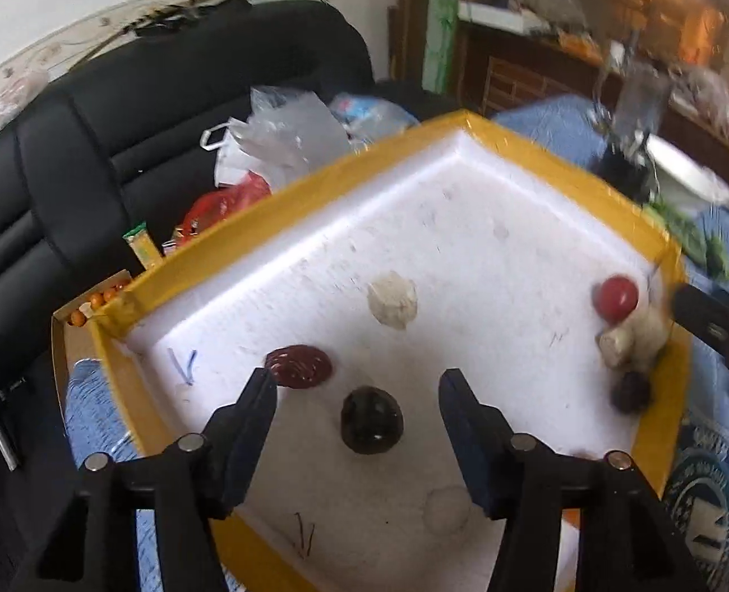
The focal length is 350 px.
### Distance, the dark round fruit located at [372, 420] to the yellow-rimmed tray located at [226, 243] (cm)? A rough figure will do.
That's roughly 11 cm.

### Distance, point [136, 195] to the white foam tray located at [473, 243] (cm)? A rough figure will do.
That's roughly 71 cm.

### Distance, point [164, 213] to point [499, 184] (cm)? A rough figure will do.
That's roughly 69 cm.

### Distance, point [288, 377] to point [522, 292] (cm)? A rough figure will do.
That's roughly 15 cm.

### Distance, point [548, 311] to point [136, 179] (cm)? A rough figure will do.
That's roughly 78 cm.

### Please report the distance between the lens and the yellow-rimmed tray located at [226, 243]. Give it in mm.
Close to 157 mm.

